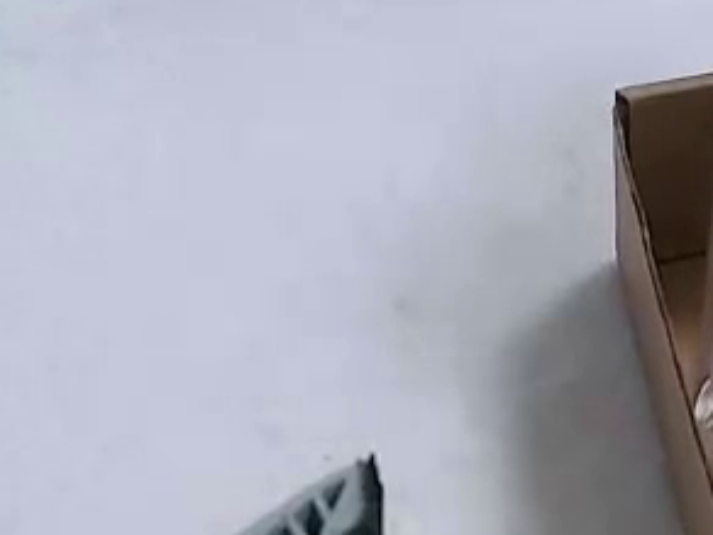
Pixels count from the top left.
1. The surface at (367, 62) and the surface at (479, 235): which is further from the camera?
The surface at (367, 62).
2. Estimate how far from the lens the surface at (115, 436) is.
255 millimetres.
3. Estimate the distance from the camera to the surface at (233, 465).
243 millimetres.
